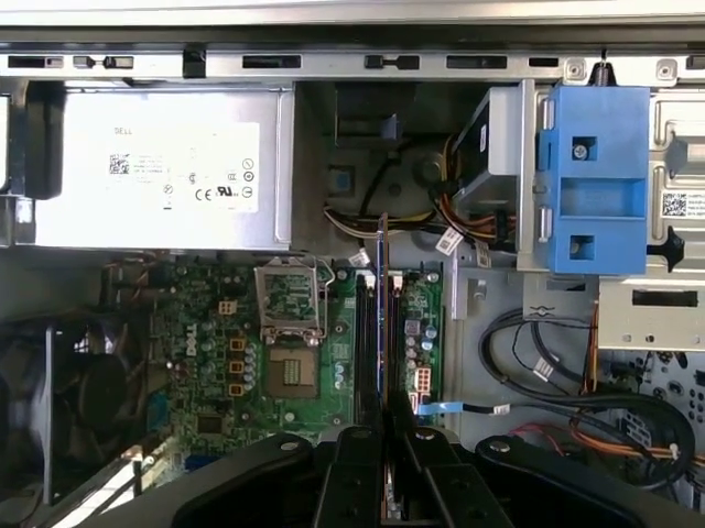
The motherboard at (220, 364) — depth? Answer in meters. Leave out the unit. 0.354
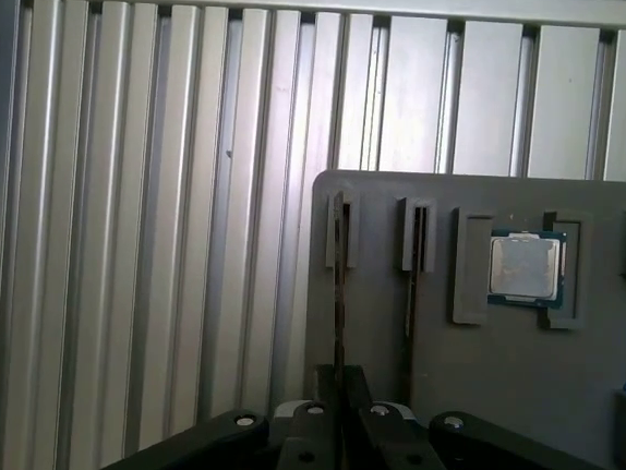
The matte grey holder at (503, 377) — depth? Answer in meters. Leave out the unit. 0.221
